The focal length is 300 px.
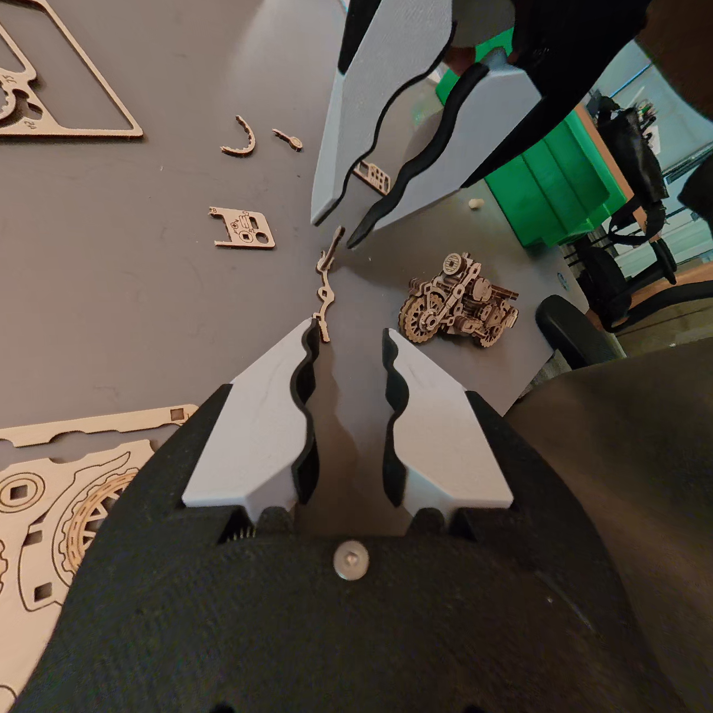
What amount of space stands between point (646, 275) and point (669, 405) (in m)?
2.09

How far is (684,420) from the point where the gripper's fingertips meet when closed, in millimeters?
204

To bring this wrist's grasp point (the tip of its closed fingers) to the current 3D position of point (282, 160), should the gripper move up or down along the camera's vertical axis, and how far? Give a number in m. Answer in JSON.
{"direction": "up", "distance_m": 0.115}

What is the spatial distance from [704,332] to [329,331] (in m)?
4.47

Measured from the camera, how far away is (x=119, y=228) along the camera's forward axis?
12.5cm

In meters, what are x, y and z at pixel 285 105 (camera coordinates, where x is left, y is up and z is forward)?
(0.052, 0.184, 0.219)

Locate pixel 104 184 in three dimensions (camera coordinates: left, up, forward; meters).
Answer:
(0.107, 0.073, 0.127)

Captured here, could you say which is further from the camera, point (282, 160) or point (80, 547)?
point (282, 160)

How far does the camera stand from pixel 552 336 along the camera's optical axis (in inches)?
13.57

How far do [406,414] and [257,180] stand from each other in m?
0.17

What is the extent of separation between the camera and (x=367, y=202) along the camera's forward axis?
9.33 inches

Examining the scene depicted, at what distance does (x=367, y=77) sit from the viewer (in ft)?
0.36

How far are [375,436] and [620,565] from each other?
127mm

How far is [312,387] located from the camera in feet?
0.34

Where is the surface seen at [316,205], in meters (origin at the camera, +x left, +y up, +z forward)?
(0.020, 0.076, 0.151)

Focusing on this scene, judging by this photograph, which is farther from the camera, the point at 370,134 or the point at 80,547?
the point at 370,134

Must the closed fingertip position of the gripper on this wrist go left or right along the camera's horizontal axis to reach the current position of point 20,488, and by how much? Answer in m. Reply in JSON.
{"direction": "left", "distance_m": 0.095}

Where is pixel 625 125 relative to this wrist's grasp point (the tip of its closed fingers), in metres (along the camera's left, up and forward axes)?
(-1.029, 0.869, 0.993)

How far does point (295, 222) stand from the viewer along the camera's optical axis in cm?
18.5

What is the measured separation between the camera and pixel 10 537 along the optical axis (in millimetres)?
80

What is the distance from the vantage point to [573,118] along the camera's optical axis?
488 mm

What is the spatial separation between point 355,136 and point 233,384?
11.1cm

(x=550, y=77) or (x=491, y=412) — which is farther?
(x=550, y=77)

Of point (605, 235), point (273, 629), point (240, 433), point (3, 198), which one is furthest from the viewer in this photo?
point (605, 235)

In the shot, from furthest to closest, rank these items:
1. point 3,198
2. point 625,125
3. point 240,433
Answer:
point 625,125
point 3,198
point 240,433

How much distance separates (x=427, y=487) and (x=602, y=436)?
0.21 m

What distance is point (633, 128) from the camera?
3.717ft
